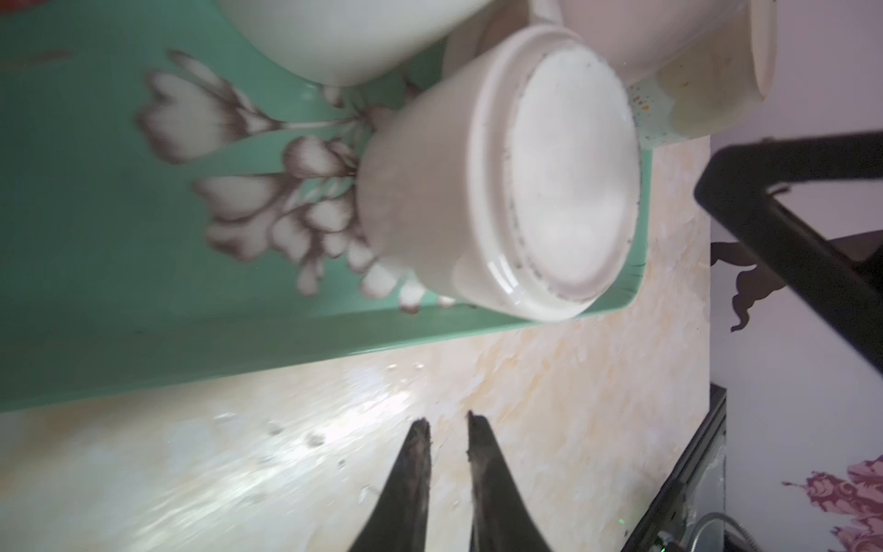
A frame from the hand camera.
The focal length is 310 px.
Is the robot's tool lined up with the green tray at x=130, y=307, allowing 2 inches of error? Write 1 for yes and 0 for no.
0
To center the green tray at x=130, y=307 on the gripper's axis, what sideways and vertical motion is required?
left by 3.8 inches, up by 1.3 inches
